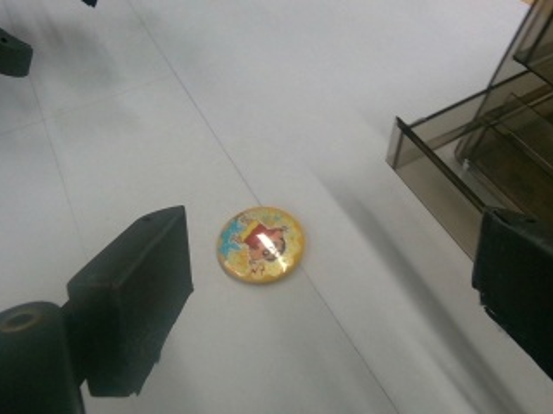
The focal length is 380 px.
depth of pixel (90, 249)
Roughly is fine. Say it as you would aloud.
twenty centimetres
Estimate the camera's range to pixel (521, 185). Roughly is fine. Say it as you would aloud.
nineteen centimetres
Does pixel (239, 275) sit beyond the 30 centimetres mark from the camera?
no
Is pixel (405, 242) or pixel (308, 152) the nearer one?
pixel (405, 242)
